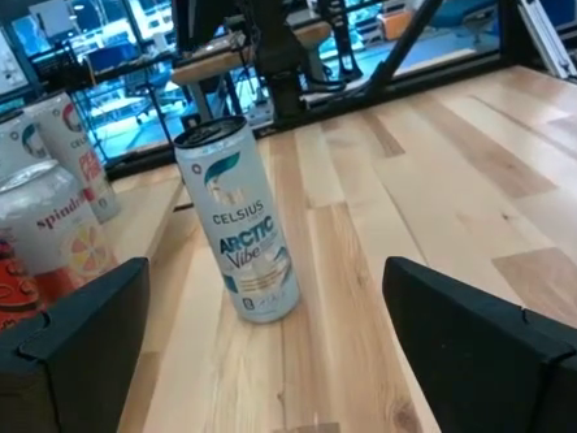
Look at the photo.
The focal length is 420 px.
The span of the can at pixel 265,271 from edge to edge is 0.05 meters.
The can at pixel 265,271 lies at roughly 0.31 meters from the camera.
